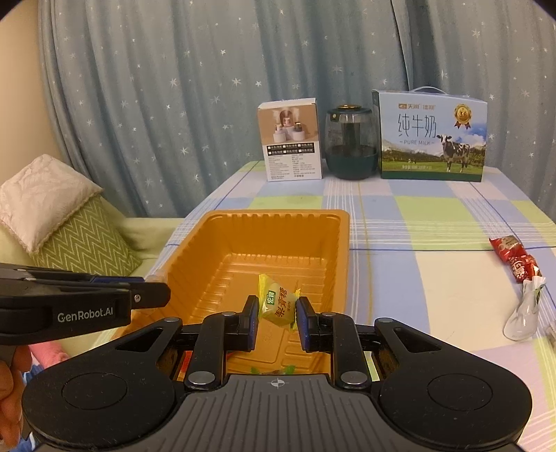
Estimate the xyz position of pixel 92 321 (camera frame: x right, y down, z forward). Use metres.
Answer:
(-0.085, 0.037, 0.093)

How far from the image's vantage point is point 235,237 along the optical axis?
15.43 inches

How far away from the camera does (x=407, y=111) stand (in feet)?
1.498

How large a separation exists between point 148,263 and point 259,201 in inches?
27.51

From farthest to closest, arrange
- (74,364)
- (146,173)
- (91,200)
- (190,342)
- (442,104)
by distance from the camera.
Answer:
(146,173), (91,200), (442,104), (190,342), (74,364)

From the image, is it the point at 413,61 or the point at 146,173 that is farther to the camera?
the point at 146,173

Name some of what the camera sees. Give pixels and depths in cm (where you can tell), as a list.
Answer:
- clear wrapper [525,313]
- yellow candy packet [278,301]: 14.1 cm

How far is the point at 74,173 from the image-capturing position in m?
0.800

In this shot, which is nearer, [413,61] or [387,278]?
[387,278]

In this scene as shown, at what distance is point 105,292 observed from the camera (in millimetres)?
105

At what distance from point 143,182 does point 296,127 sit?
791 millimetres

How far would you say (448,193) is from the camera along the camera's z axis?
461 millimetres

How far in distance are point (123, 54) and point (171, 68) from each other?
297mm

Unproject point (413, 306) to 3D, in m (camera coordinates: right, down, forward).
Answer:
(0.160, 0.077, 0.269)

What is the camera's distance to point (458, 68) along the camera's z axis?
48.8 cm

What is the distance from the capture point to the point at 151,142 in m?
0.933

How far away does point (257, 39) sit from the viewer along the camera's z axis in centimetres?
59.8

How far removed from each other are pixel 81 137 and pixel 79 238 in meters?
0.526
